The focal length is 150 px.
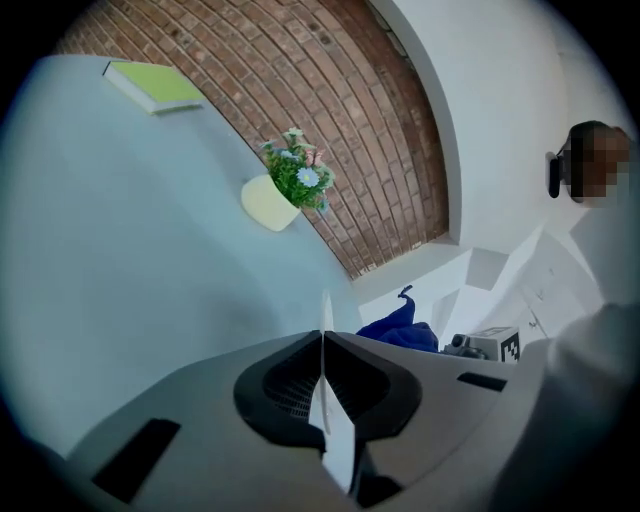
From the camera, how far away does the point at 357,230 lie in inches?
28.34

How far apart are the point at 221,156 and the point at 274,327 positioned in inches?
14.49

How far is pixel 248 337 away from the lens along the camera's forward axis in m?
0.159

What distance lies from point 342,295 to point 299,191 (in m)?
0.431

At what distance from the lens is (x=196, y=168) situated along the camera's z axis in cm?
18.9

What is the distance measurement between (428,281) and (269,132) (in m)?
1.027

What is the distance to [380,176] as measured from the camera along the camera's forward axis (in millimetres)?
558

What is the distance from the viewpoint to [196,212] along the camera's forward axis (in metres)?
0.167

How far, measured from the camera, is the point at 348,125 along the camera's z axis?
0.429 meters

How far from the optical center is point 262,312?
0.200 metres

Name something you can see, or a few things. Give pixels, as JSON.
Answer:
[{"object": "plate", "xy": [327, 323]}]

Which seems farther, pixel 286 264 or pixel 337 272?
pixel 337 272

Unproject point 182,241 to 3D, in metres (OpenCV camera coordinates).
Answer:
(-0.155, -0.018, 0.136)

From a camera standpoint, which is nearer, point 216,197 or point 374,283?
point 216,197

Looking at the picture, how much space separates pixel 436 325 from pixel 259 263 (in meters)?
2.717

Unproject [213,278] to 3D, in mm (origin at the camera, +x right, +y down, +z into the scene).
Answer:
(-125, 24, 156)

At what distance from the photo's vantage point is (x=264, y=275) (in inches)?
9.53

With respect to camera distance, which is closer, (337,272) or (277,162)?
(277,162)
